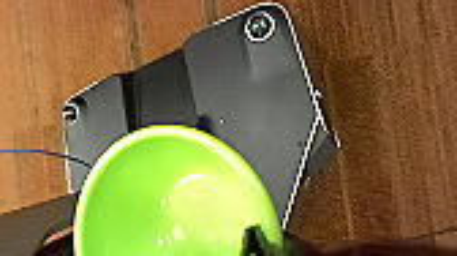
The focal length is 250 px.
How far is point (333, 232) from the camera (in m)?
0.682
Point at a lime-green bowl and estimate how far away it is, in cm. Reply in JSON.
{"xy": [172, 197], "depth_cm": 17.9}
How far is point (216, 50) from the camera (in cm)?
49.5
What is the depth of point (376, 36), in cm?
63.6
